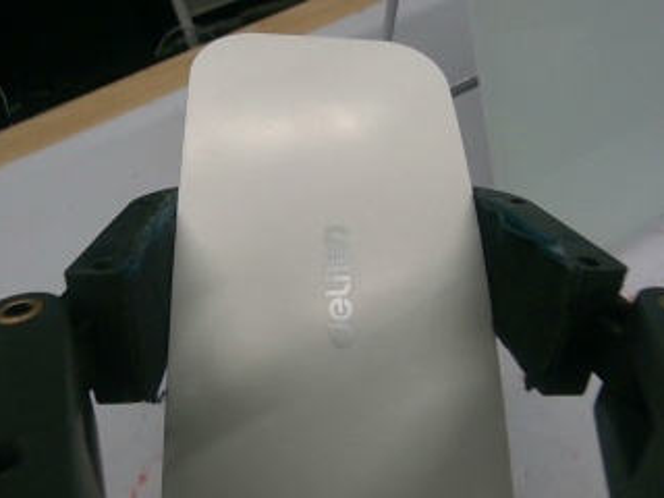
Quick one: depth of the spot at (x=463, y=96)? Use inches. Roughly 11.8 in.
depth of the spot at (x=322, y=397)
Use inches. Roughly 3.6 in.
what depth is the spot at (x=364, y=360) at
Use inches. Roughly 3.7 in.
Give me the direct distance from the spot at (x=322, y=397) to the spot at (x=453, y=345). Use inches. Roughly 1.2 in.
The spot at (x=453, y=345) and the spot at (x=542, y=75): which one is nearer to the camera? The spot at (x=453, y=345).
